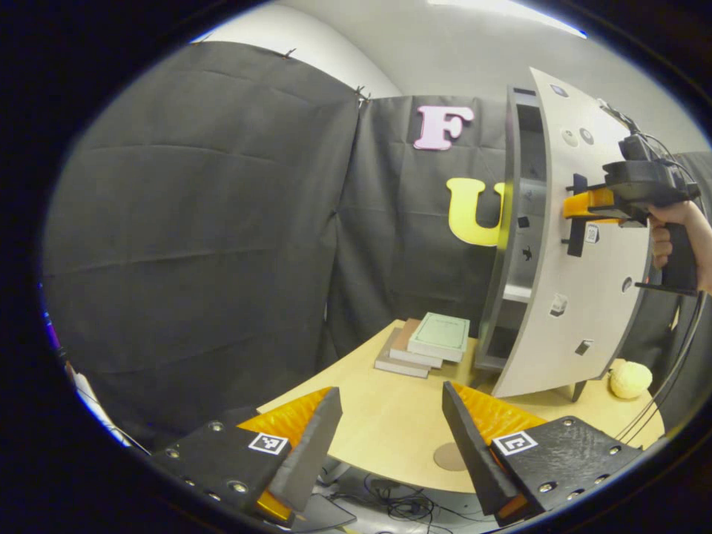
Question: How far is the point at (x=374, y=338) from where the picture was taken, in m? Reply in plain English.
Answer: The estimated depth of the point at (x=374, y=338) from the camera is 0.902 m.

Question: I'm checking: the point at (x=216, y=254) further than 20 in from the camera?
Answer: Yes.

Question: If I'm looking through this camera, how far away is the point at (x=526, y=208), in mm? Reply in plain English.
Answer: The camera sees the point at (x=526, y=208) at a depth of 637 mm.

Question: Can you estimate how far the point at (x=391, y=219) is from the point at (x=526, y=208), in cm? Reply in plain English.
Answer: distance from the point at (x=526, y=208) to the point at (x=391, y=219) is roughly 61.0 cm

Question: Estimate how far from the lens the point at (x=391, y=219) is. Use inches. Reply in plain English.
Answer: In this image, the depth of the point at (x=391, y=219) is roughly 42.7 in.

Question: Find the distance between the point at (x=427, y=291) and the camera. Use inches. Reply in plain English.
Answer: The point at (x=427, y=291) has a depth from the camera of 40.4 in.

